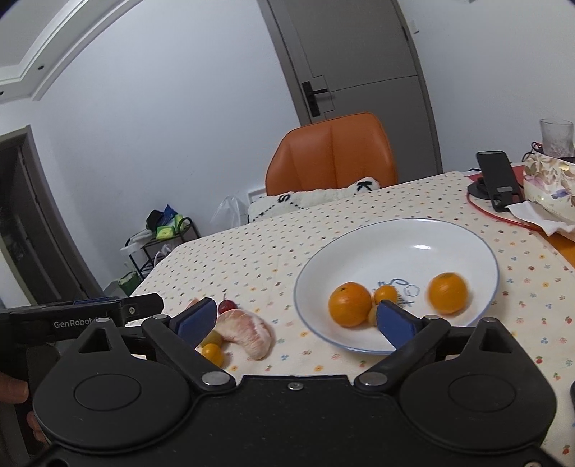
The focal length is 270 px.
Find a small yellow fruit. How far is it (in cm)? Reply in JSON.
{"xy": [386, 292], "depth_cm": 23.9}
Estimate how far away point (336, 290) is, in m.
0.247
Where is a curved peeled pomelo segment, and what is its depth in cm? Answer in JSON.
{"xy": [238, 326], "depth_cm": 27.8}
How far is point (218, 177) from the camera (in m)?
1.831
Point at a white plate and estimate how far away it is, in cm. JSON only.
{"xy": [404, 253], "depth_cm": 30.9}
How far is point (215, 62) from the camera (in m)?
1.467
